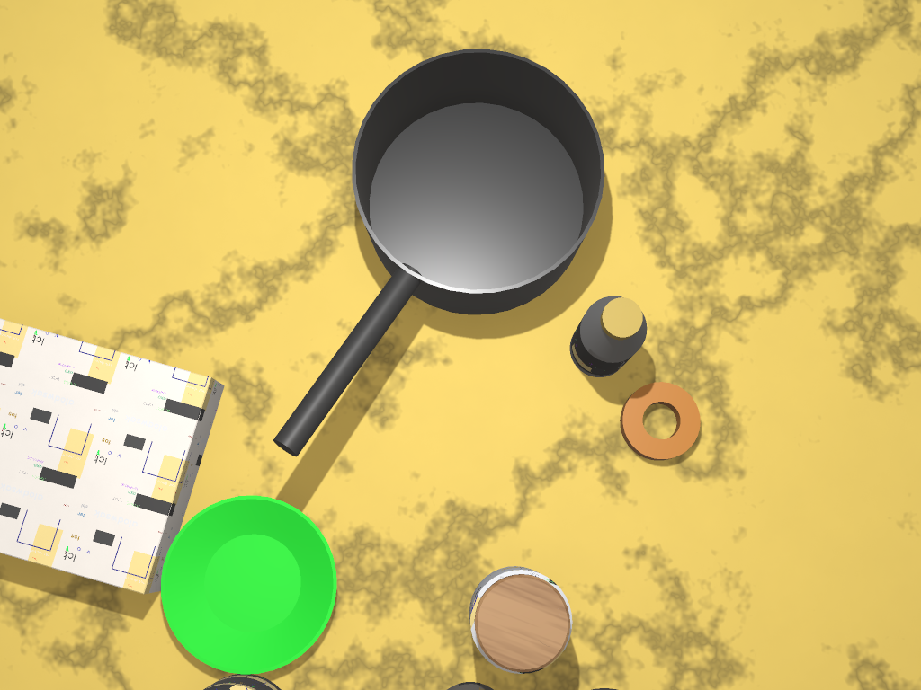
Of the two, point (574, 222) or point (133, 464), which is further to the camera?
point (574, 222)

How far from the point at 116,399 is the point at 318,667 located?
0.912ft

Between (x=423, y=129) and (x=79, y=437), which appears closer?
(x=79, y=437)

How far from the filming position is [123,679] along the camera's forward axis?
104.7cm

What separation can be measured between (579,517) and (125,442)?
0.381 m

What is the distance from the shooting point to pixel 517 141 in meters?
1.112

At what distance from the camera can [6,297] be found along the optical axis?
3.593ft

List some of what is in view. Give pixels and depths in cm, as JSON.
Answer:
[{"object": "jar", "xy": [520, 620], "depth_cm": 92.8}, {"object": "pot", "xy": [464, 198], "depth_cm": 110.5}]

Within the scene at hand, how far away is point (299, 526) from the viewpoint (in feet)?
3.442

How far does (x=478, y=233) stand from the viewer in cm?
110.0

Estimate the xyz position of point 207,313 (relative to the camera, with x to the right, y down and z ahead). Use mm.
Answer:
(-220, -28, 1093)

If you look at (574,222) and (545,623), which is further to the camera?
(574,222)

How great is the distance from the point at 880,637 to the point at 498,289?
17.24 inches

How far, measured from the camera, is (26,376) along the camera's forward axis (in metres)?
1.025

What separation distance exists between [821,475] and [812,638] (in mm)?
136

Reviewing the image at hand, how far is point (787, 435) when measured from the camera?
3.537 ft

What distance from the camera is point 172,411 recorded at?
1.021m

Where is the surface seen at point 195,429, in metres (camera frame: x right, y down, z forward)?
(-0.215, 0.068, 1.020)
